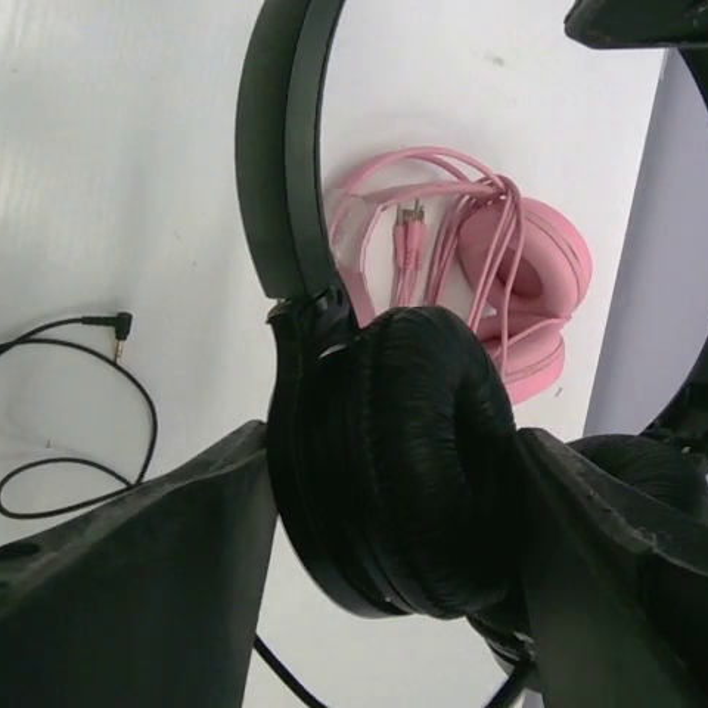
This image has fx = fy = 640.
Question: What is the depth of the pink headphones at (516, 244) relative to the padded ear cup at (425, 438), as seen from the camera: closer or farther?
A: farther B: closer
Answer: A

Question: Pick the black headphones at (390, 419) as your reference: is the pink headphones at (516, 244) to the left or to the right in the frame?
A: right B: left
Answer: A

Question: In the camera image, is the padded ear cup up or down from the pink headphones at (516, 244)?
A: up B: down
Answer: B

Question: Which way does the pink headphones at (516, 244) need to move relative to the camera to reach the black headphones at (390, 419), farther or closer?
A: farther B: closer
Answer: B

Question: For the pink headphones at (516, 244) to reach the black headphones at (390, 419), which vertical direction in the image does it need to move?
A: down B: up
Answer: A

